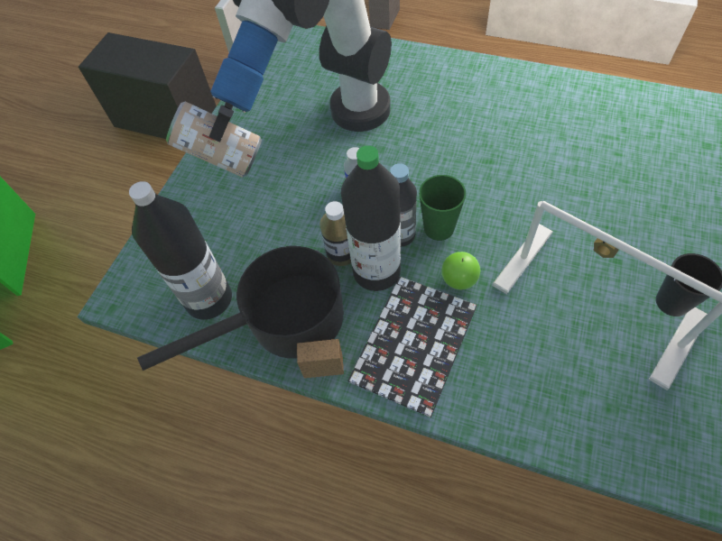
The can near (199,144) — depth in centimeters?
79.1cm

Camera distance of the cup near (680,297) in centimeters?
82.6cm

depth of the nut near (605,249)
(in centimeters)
88.1cm

